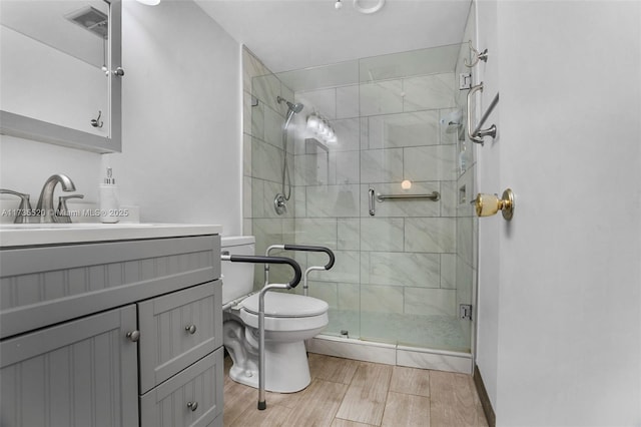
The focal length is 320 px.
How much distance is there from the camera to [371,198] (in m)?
2.57

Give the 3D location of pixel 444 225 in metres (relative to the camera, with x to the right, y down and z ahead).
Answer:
(0.96, 0.09, 2.47)

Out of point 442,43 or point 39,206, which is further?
point 442,43

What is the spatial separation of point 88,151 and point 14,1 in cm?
56

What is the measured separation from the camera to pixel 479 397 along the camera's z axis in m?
1.66

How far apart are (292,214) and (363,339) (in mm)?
1146

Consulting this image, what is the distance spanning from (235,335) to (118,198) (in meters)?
1.03

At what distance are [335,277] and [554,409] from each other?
89.3 inches

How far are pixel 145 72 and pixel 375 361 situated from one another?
2.17 metres

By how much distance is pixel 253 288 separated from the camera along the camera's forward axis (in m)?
2.19

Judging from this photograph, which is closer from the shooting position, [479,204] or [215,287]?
[479,204]

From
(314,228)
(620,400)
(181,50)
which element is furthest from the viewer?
(314,228)

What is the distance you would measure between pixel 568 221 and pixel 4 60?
5.42 feet

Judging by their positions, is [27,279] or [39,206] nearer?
[27,279]

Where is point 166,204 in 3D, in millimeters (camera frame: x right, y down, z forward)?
(-846, -47, 1745)

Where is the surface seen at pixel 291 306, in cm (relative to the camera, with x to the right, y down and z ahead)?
(-16, 52, 179)

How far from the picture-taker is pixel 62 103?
127cm

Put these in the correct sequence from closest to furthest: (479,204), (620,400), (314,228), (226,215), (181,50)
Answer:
(620,400), (479,204), (181,50), (226,215), (314,228)

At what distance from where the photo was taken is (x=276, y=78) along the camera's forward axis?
2.69 m

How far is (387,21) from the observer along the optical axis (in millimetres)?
2094

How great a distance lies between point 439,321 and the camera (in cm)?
240

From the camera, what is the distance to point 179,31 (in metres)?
1.87

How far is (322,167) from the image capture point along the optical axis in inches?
106
